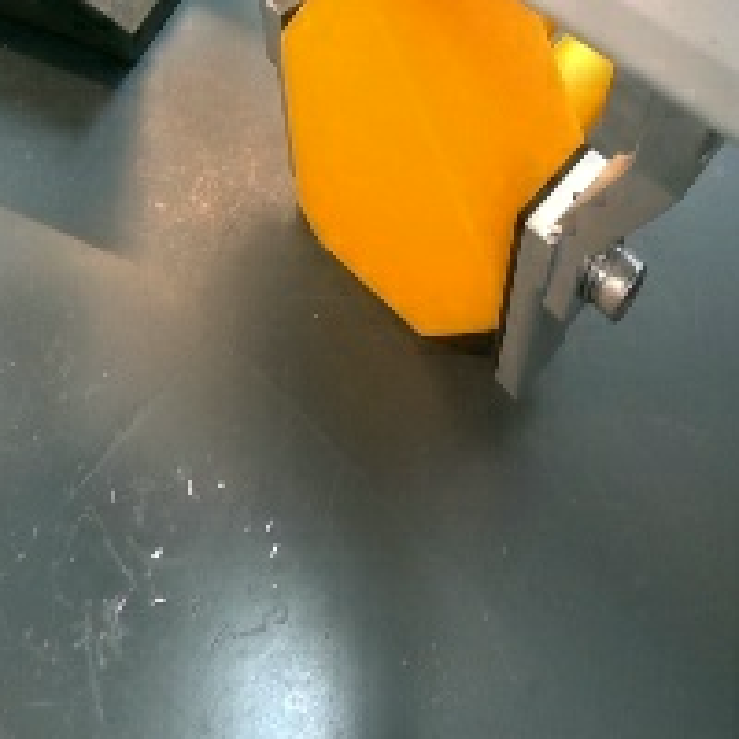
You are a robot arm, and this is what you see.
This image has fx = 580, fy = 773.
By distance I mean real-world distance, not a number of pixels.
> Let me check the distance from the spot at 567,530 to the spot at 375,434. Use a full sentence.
The spot at 375,434 lies at a distance from the spot at 567,530 of about 0.047 metres.
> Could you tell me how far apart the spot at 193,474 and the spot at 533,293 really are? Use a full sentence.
Measured point to point, the spot at 193,474 and the spot at 533,293 are 0.082 metres apart.
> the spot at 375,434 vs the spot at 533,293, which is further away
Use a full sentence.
Of the spot at 375,434 and the spot at 533,293, the more distant from the viewpoint is the spot at 375,434.
